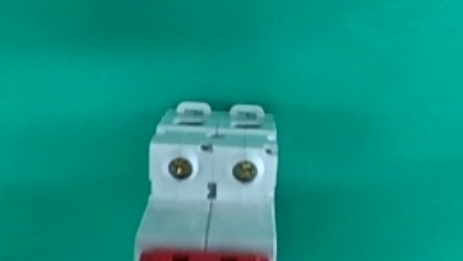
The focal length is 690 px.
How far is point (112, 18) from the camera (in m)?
0.224
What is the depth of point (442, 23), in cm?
22.3
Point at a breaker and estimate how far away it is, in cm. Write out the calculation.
Pixel: (204, 237)
Opposite edges: (135, 247), (275, 252)
Size in pixels = sqrt((275 - 135)**2 + (252 - 247)**2) = 140 px
True size ~ 3.5 cm
Distance from the camera = focal length * true size / size in pixels = 690 * 3.5 / 140 = 17.2 cm
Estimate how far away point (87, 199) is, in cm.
23.6
